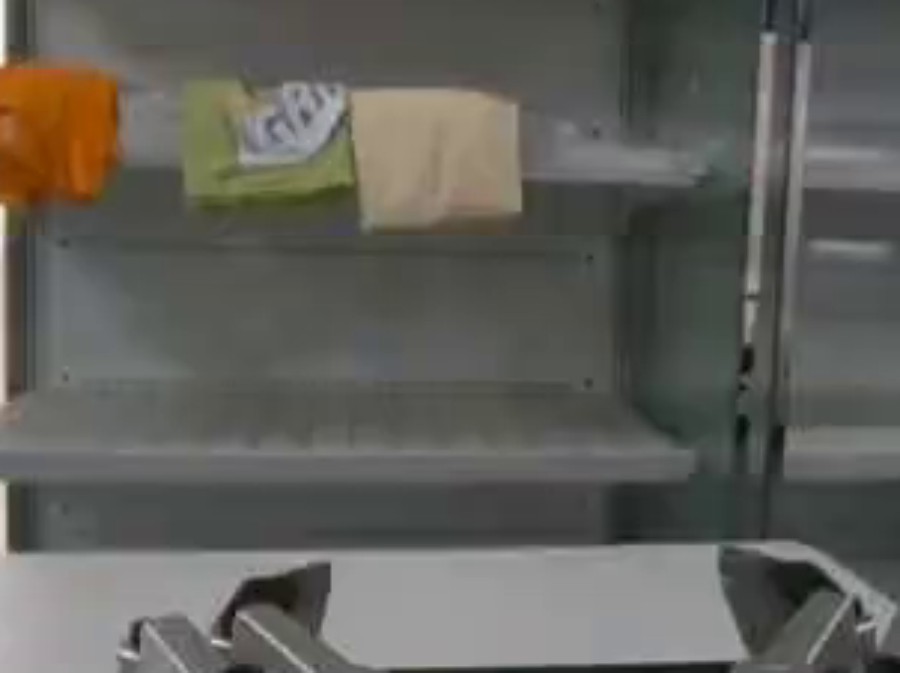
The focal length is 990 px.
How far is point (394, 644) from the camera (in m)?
0.507
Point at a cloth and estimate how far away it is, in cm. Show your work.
Position in the image: (31, 117)
Endpoints: (28, 64), (28, 203)
Span in the image = 203 - 64 = 139 px
Actual span ≈ 15.2 cm
Depth = focal length × actual span / span in the image = 990 × 15.2 / 139 = 108.3 cm
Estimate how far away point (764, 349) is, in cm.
111.3
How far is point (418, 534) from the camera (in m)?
1.535
